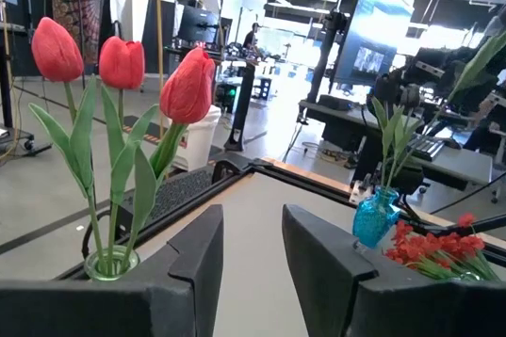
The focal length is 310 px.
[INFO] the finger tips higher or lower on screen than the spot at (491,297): Higher
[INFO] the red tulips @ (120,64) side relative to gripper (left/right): Left
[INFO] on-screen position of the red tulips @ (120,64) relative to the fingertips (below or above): Above
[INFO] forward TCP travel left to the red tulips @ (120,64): 18.7cm
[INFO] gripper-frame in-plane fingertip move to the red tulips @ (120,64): 10.4cm to the left, 5.2cm up
